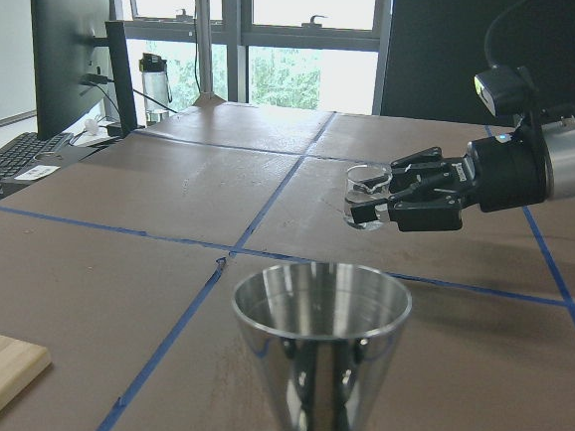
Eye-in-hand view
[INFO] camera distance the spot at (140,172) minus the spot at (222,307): 340mm.
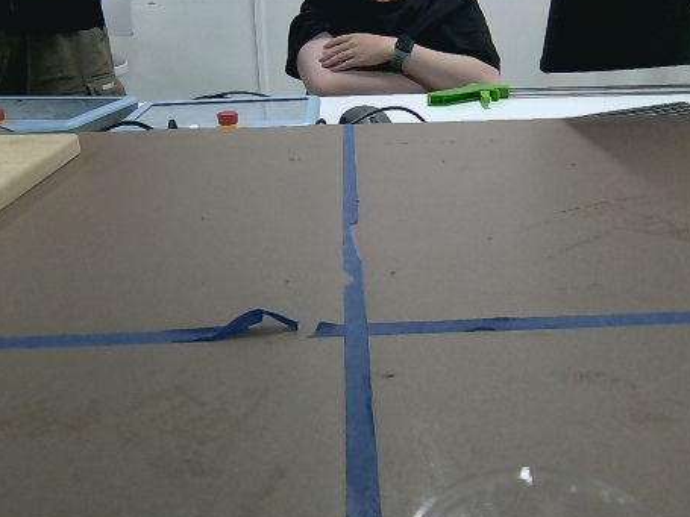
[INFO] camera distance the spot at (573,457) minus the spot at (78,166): -335mm.
